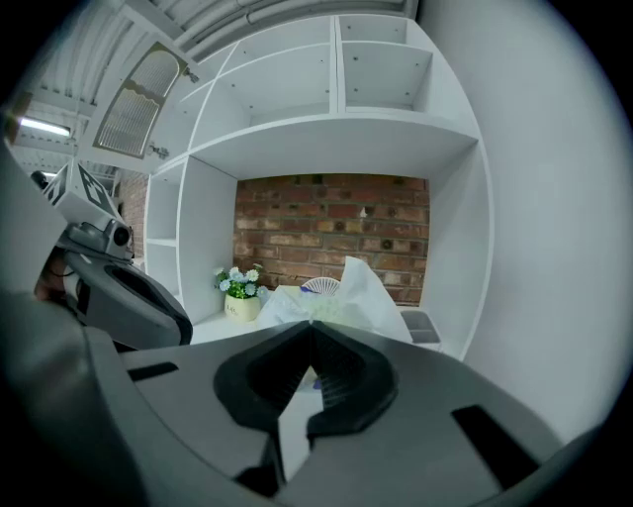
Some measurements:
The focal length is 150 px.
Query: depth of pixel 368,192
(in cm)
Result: 50.3
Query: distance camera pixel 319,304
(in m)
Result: 0.131
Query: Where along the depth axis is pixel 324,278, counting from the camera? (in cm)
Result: 40.1
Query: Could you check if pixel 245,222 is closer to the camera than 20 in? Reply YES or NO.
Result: NO
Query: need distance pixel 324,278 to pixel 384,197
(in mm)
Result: 359
